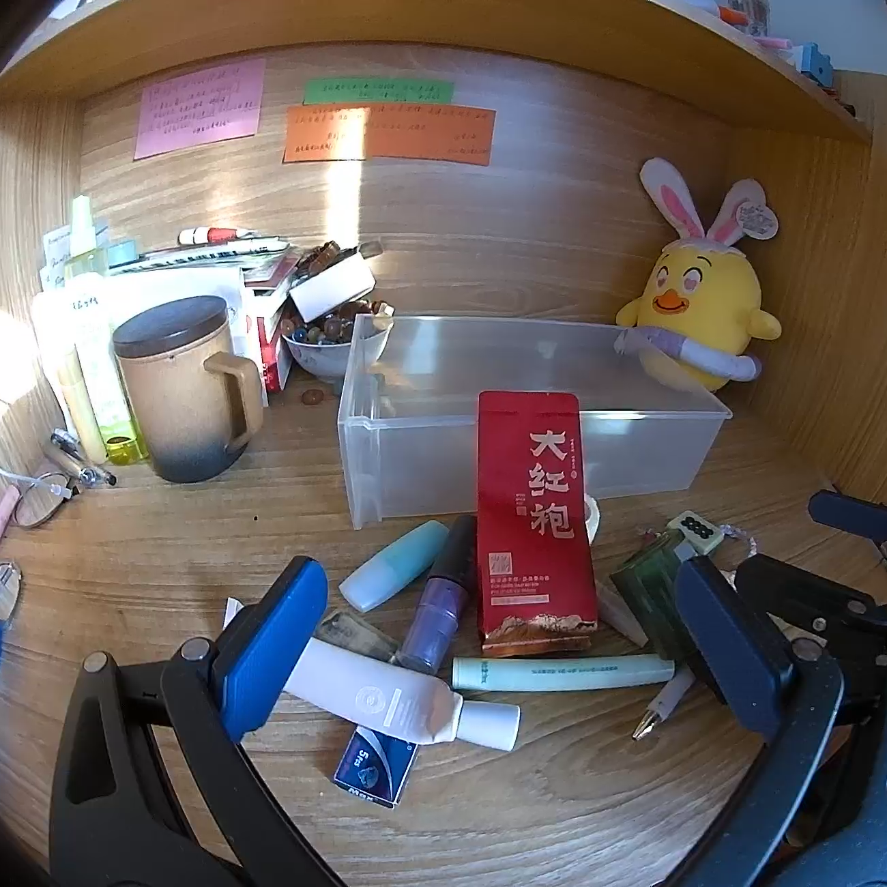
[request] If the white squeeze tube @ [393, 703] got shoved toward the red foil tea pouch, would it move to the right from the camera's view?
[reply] Yes
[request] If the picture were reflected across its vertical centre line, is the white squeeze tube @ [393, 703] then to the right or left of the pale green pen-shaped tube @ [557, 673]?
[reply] Right
